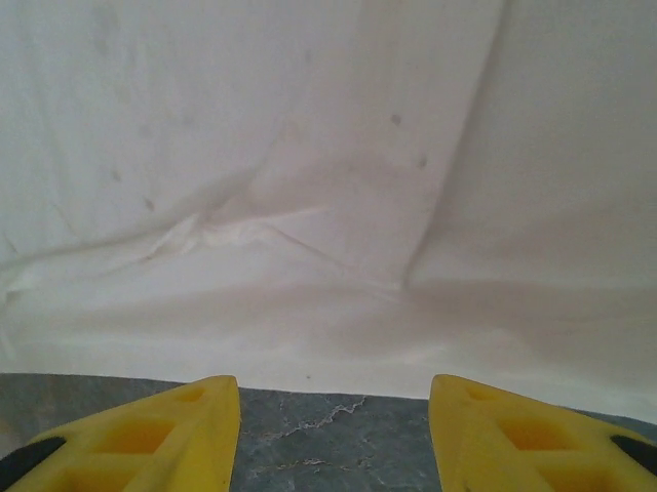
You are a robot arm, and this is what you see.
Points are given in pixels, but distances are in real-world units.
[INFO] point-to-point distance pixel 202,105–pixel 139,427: 0.13 m
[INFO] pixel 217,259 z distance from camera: 0.20 m
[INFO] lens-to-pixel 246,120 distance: 0.16 m
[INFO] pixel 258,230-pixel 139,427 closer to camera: pixel 139,427
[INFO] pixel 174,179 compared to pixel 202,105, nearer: pixel 202,105
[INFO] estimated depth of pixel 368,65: 0.13 m
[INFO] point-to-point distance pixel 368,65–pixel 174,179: 0.11 m
